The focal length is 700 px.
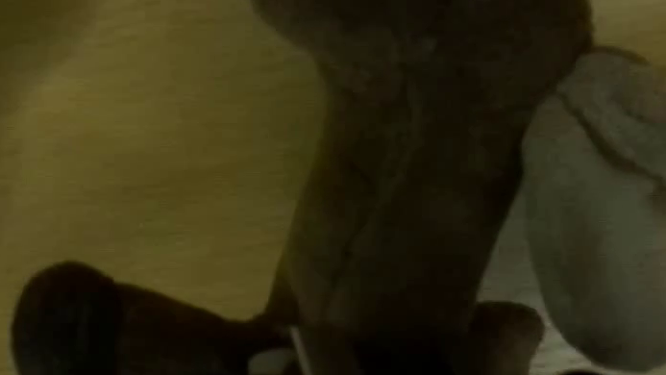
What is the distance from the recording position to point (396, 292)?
131mm

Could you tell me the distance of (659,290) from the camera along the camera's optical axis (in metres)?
0.125

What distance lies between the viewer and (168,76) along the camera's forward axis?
0.711ft

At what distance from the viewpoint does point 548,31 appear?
0.121 meters

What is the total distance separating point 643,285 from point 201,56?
5.54 inches

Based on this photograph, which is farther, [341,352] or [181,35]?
[181,35]

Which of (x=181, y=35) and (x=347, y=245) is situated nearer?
(x=347, y=245)

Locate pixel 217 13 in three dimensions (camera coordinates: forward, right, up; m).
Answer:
(0.213, -0.035, 0.052)

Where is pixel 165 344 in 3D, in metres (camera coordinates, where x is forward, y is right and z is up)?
(0.139, -0.034, -0.032)

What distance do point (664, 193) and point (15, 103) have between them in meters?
0.184

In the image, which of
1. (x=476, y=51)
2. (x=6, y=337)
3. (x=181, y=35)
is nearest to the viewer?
(x=476, y=51)

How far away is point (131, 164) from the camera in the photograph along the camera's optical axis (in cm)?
22.3

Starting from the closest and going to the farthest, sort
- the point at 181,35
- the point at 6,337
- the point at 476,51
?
the point at 476,51 → the point at 181,35 → the point at 6,337

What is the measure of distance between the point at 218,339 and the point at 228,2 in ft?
0.362

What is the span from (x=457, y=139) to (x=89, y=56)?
0.136 m

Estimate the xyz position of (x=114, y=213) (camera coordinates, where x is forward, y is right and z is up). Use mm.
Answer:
(227, -73, -9)

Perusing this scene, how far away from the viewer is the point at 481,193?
12.7 centimetres

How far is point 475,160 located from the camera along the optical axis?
0.411 ft

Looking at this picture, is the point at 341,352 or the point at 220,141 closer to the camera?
the point at 341,352

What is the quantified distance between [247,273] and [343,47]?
0.124m

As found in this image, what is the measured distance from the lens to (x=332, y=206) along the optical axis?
0.445 feet

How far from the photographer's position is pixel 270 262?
231mm

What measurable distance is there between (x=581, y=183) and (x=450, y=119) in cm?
2.3
